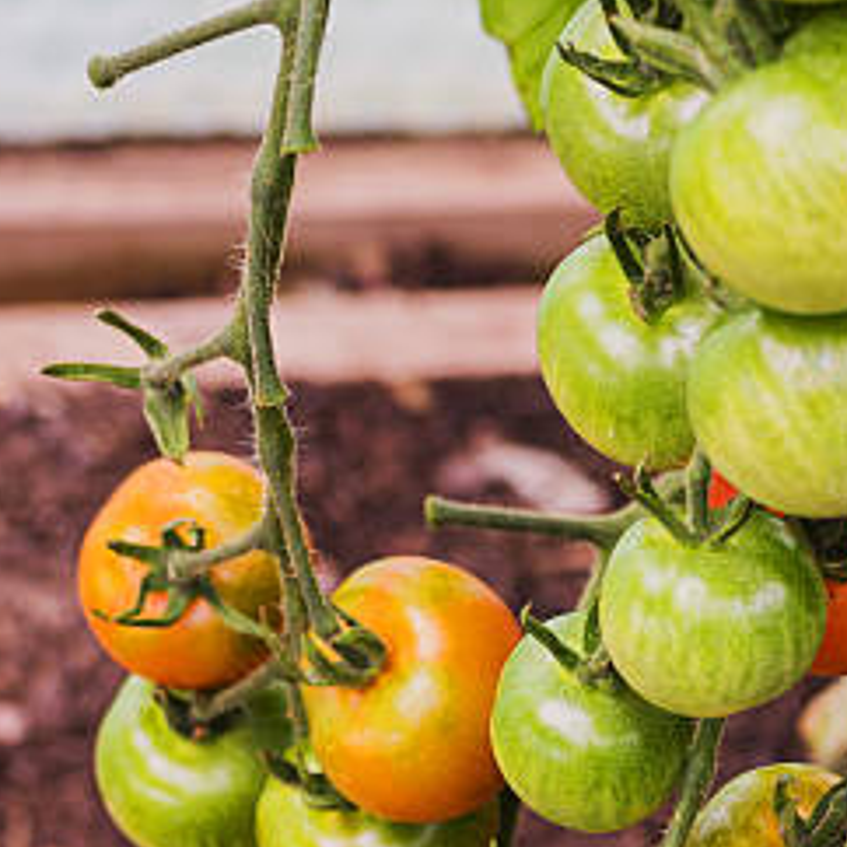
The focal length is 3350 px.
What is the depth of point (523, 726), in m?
0.405
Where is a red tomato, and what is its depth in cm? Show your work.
Position in the image: (418, 691)
Endpoints: (397, 820), (435, 558)
Apparent span = sqrt((435 - 397)^2 + (820 - 558)^2) = 265 px
True span: about 3.4 cm
Distance = focal length * true span / apparent span = 3350 * 3.4 / 265 = 43.0 cm
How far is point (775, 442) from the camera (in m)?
0.352
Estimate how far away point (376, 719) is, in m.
0.428
